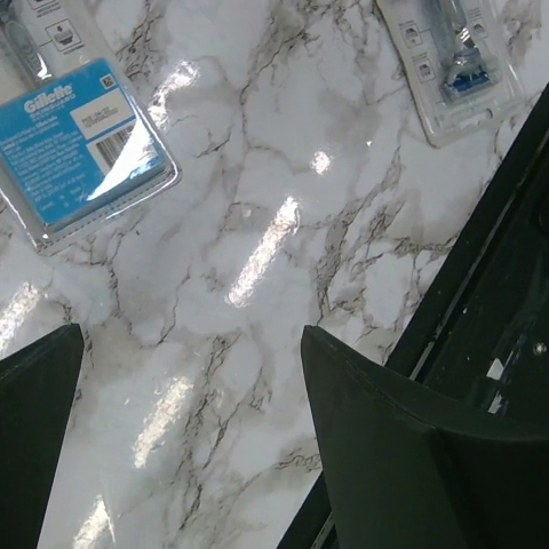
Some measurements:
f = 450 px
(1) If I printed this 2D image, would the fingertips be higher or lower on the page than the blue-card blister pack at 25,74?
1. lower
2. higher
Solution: 1
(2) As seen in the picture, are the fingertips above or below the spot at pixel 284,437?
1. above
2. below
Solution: 1
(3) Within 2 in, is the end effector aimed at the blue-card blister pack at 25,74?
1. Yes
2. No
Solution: 2
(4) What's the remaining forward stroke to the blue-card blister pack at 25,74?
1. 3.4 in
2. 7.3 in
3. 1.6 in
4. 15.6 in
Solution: 2
